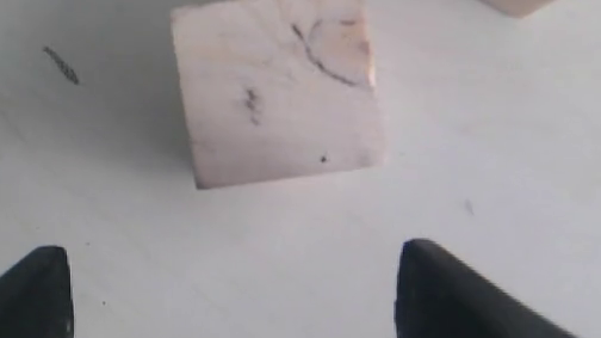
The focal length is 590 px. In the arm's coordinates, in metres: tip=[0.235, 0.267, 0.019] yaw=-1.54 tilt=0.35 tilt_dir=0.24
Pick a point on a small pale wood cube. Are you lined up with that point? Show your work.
Small pale wood cube: pixel (278, 67)
Going straight down, the gripper lands at: (241, 246)
Error right in the picture ≈ 0.008 m
Error up in the picture ≈ 0.045 m
Picture right, in the arm's axes = (cos(yaw), sin(yaw)) = (cos(-1.54), sin(-1.54)) = (0.031, -1.000)
Picture up, in the arm's axes = (-sin(yaw), cos(yaw)) = (1.000, 0.031)
Move = error right · picture right + error up · picture up = 0.008 · (0.031, -1.000) + 0.045 · (1.000, 0.031) = (0.045, -0.007) m
New position = tip + move = (0.235, 0.267) + (0.045, -0.007) = (0.280, 0.260) m
Distance to move = √(0.045² + (-0.007)²) = 0.046 m
Lined up (within 0.02 m)? 0.046 ≥ 0.02, so no
